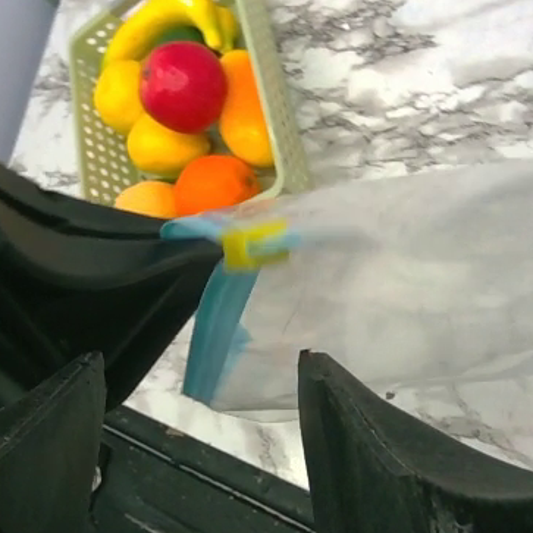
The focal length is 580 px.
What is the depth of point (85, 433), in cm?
12.9
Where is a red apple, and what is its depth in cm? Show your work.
Pixel: (184, 88)
Edges: (183, 41), (183, 132)
Span in the image = 132 - 41 = 91 px
Physical span: about 7.4 cm
Distance = focal length * physical span / span in the image = 580 * 7.4 / 91 = 47.2 cm
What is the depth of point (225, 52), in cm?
53.3
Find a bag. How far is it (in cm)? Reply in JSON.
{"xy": [530, 279], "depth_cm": 38.2}
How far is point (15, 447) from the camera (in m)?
0.09
